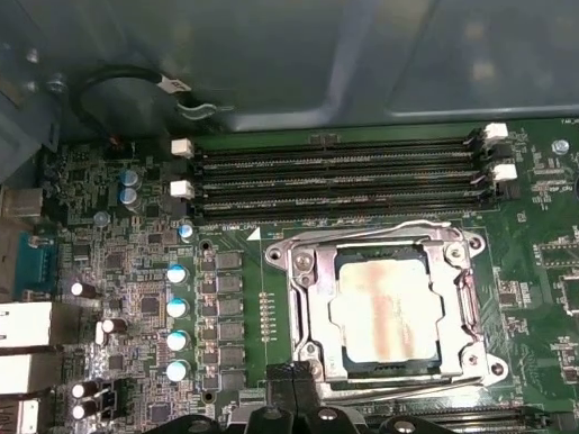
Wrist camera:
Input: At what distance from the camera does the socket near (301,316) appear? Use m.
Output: Somewhere near 0.198 m.
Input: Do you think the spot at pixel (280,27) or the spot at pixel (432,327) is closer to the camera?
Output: The spot at pixel (280,27) is closer to the camera.
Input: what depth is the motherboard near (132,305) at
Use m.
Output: Approximately 0.199 m.
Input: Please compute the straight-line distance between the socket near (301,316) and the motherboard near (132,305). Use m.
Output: Best guess: 0.077 m.
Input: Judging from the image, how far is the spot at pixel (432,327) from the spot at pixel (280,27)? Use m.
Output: approx 0.137 m
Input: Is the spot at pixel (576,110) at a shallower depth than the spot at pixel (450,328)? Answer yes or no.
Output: No
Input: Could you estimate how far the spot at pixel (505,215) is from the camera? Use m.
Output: The camera is 0.219 m from the spot at pixel (505,215).
